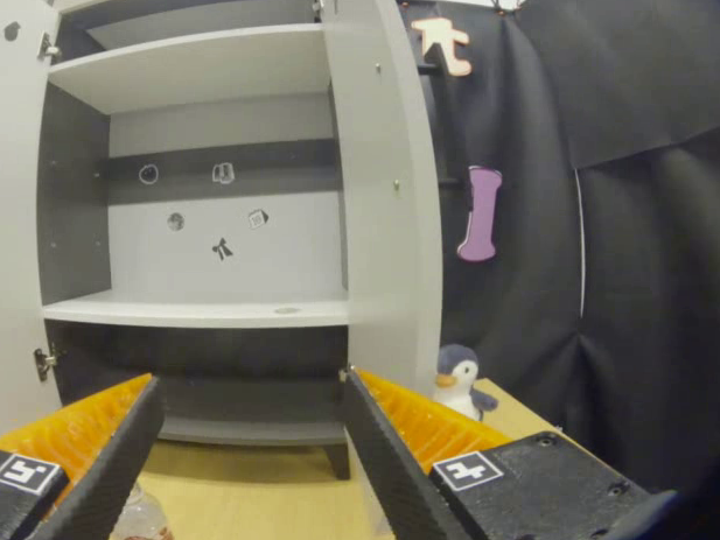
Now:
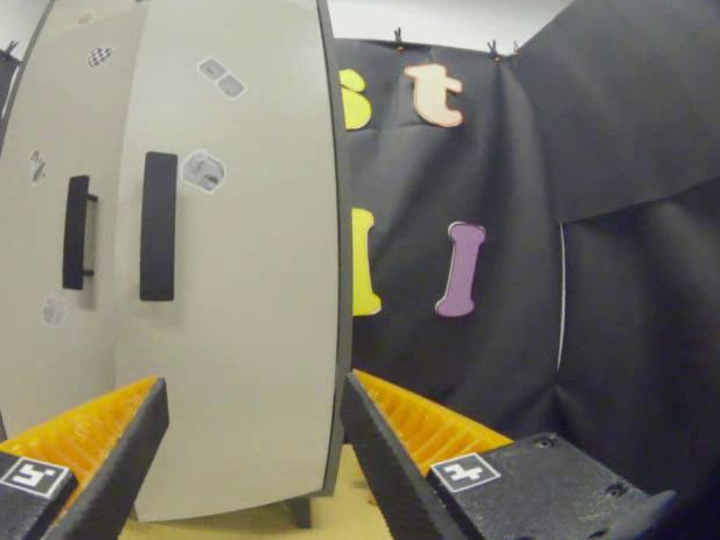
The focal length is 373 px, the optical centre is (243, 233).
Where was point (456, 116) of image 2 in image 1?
[466, 65]
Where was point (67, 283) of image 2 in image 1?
moved
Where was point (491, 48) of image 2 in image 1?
[495, 3]
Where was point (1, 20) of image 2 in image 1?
[4, 0]
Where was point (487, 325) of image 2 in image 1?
[509, 271]
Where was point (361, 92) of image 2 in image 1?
hidden
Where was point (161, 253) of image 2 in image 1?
moved
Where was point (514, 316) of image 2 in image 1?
[535, 261]
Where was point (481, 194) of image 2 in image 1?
[496, 139]
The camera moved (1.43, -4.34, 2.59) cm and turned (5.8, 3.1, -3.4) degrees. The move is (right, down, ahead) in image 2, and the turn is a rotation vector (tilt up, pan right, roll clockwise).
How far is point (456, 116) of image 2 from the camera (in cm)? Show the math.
Match in image 1: (466, 65)
Lens distortion: too large to triangulate
Depth ≈ 95.7 cm
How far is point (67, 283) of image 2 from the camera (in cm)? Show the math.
Match in image 1: it moved, so can't triangulate
Depth ≈ 35.7 cm
